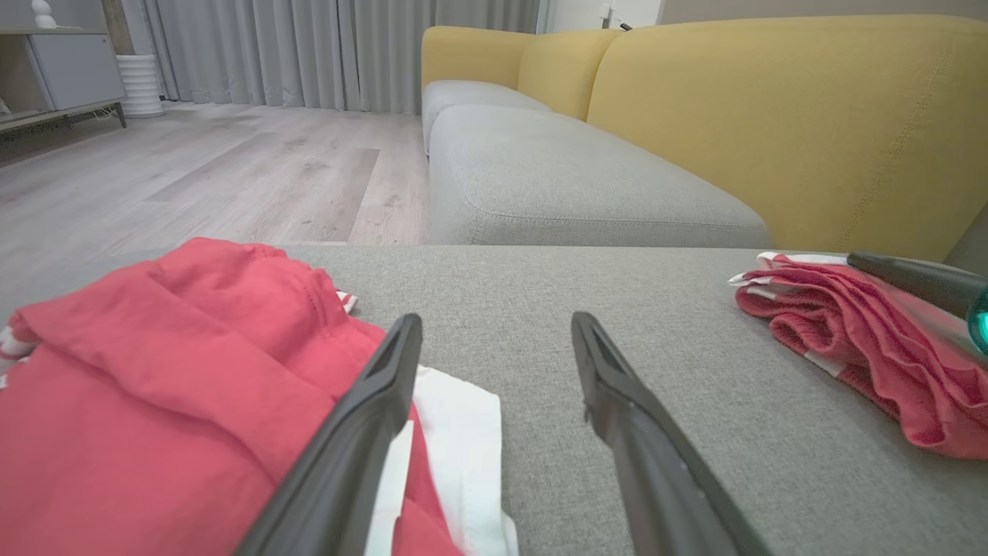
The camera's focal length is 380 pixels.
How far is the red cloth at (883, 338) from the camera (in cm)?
20.0
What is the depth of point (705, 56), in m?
0.871
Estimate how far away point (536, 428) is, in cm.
17.1
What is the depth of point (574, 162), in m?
0.696
